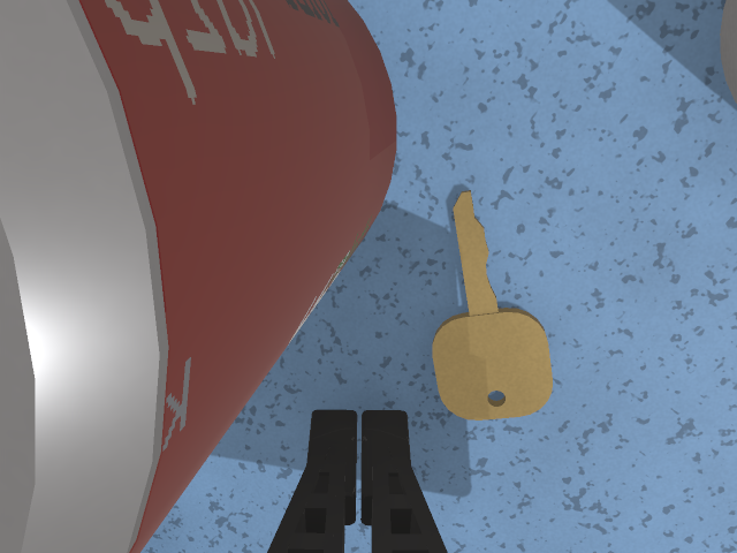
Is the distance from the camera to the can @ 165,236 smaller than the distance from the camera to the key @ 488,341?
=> Yep
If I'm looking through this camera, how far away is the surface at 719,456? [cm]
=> 14.1 centimetres
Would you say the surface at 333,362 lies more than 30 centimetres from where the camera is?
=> Nope
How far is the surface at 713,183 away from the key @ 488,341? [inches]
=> 2.1 inches
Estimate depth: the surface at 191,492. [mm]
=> 167 millimetres
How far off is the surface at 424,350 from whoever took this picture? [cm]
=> 14.4 centimetres
